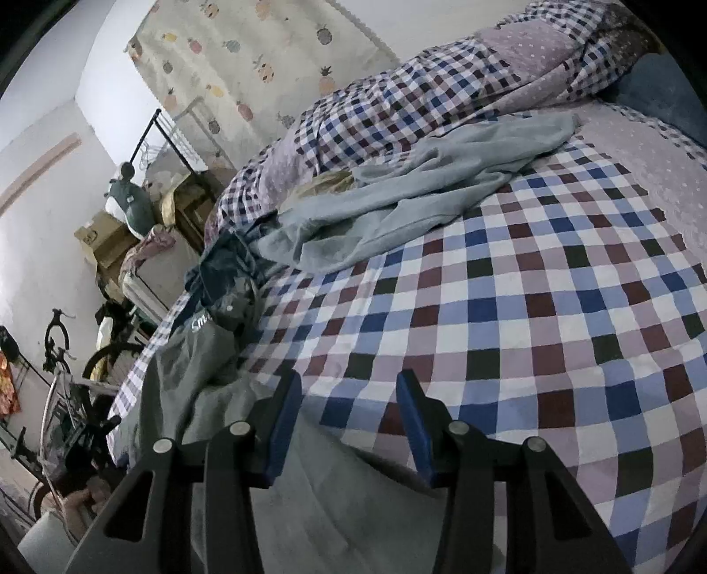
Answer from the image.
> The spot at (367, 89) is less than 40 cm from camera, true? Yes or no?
no
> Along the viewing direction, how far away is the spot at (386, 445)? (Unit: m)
0.151 m
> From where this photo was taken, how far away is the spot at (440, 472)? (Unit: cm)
6.1 cm
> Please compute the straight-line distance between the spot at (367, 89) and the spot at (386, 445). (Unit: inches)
33.1 in
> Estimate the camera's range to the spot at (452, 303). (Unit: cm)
22.0 cm
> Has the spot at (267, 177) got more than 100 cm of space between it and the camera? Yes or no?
no
